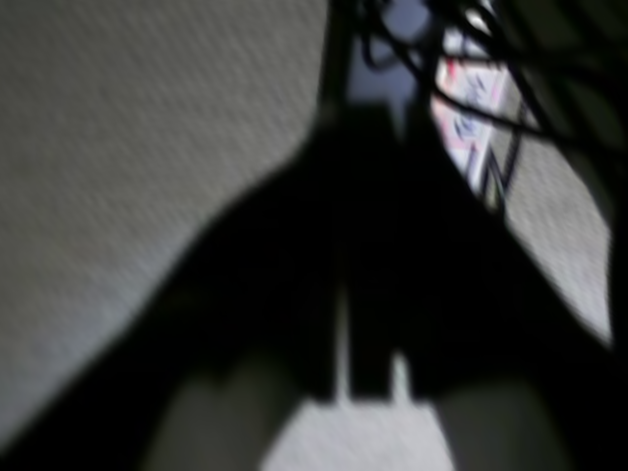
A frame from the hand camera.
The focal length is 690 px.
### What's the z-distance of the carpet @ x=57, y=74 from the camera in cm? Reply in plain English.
The depth is 64.5 centimeters.

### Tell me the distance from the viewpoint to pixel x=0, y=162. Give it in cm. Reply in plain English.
It's 70.6 centimeters away.

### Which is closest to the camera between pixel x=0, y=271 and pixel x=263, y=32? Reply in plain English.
Pixel x=263, y=32 sits closer.

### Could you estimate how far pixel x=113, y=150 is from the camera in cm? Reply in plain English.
Roughly 68.6 centimeters from the viewpoint.

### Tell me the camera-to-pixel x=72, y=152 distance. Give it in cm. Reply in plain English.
Pixel x=72, y=152 sits about 69.2 centimeters away.

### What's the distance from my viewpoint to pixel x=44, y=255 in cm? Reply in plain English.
Maybe 77.1 centimeters.

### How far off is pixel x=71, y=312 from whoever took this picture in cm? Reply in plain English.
The camera is 81.7 centimeters from pixel x=71, y=312.

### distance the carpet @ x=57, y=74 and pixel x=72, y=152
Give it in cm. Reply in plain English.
Around 8.1 centimeters.

